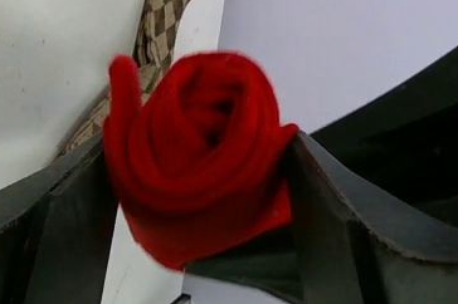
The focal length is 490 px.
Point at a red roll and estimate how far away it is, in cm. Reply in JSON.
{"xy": [198, 153], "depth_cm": 12.5}
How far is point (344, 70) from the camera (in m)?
0.713
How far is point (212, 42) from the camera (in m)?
0.679
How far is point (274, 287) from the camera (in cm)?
16.1
